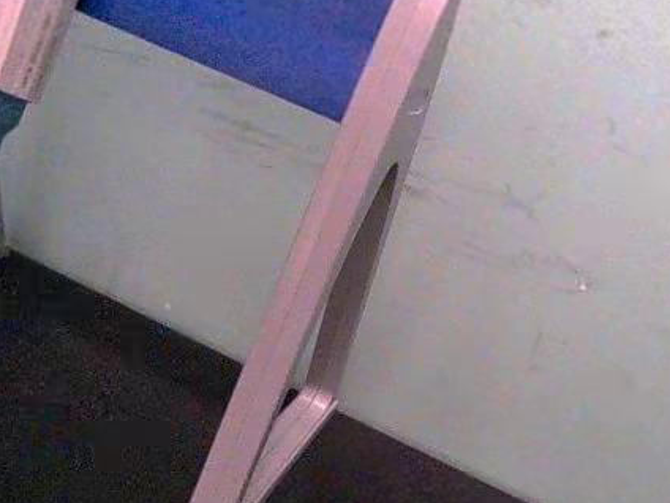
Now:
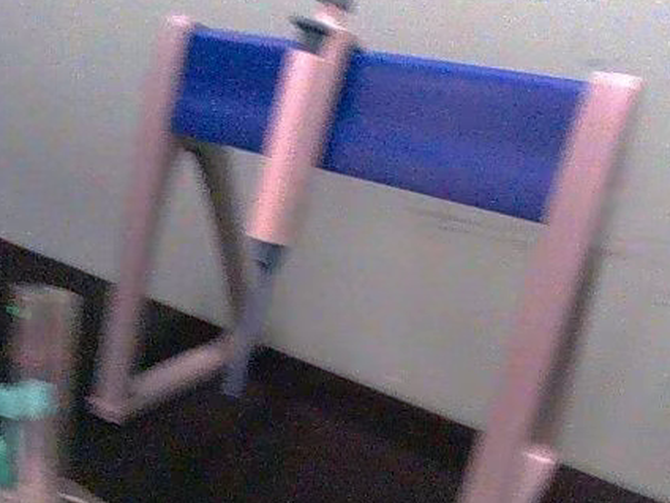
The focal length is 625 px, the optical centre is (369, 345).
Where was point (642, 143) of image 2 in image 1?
[457, 76]
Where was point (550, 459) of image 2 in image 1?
[324, 403]
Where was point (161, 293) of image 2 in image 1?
out of view
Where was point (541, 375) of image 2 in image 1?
[316, 298]
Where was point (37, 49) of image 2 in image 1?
out of view
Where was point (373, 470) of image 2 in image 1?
[125, 401]
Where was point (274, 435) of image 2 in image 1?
[3, 352]
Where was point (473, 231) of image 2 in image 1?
[273, 146]
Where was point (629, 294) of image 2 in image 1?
[426, 238]
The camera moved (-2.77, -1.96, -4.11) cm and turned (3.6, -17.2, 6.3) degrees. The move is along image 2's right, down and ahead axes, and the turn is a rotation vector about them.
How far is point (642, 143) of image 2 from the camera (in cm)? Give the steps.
Same point in image 1: (457, 76)
Lens distortion: small
Without the rotation = (457, 76) rotated by (-3.6, 17.2, -6.3) degrees = (626, 82)
Disparity in y = 82 - 143 = -61 px
Pixels from centre = 82 - 345 = -263 px
Depth = (focal length * move down - pixels from centre * move ahead) / disparity = (625 * (-1.96) - (-263) * (-4.11)) / (-61) = (-1225 - 1080.93) / (-61) = -2305.93 / (-61) = 37.8 cm
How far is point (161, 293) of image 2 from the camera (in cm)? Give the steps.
Same point in image 1: out of view, so can't triangulate
Depth ~ 65.1 cm
